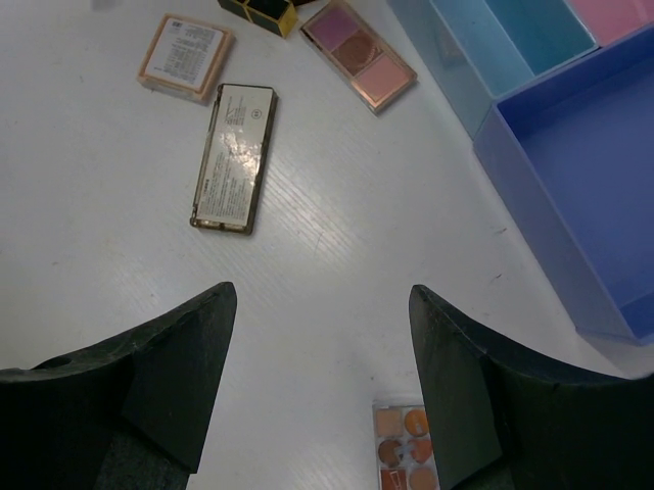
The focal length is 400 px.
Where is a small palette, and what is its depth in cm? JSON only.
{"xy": [405, 453], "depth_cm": 29.5}
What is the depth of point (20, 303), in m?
0.36
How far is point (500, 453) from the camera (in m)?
0.07
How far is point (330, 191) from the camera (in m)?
0.33
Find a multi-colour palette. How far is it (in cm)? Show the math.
Position in the image: (369, 63)
Endpoints: (339, 71), (378, 35)
Span in pixels = sqrt((378 - 339)^2 + (71 - 35)^2) = 53 px
Actual span: about 4.6 cm
Distance from the camera = focal length * actual span / span in pixels = 400 * 4.6 / 53 = 34.7 cm
